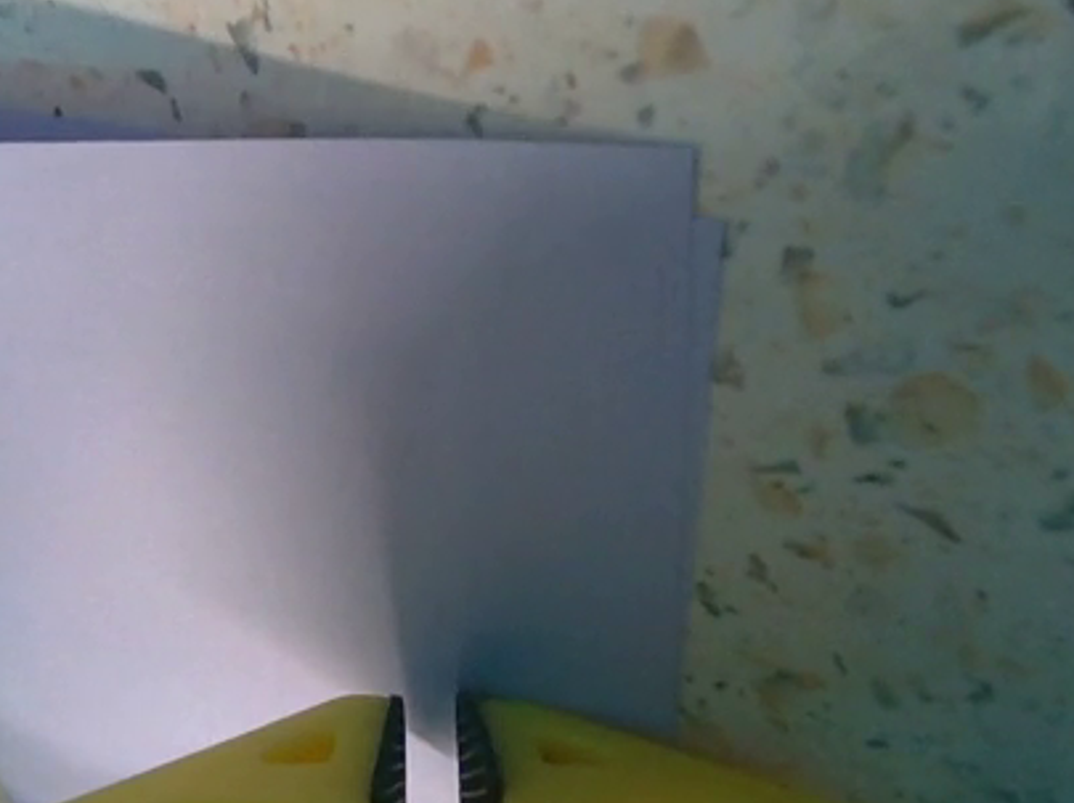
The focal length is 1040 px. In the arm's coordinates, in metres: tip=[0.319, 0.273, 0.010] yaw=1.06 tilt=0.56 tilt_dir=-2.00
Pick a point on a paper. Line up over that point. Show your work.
Paper: at (261, 428)
Where the gripper would land: (444, 733)
Gap right in the image: about -0.016 m
Gap up in the image: about 0.029 m
Image right, in the arm's axes = (cos(yaw), sin(yaw)) = (cos(1.06), sin(1.06)) = (0.489, 0.872)
Image up, in the arm's axes = (-sin(yaw), cos(yaw)) = (-0.872, 0.489)
Move = gap right * image right + gap up * image up = -0.016 * (0.489, 0.872) + 0.029 * (-0.872, 0.489) = (-0.033, 0.000) m
New position = tip + move = (0.319, 0.273) + (-0.033, 0.000) = (0.286, 0.273) m
Distance to move = sqrt((-0.033)^2 + 0.000^2) = 0.033 m
Lined up before moving (within 0.02 m)? 0.033 >= 0.02, so no
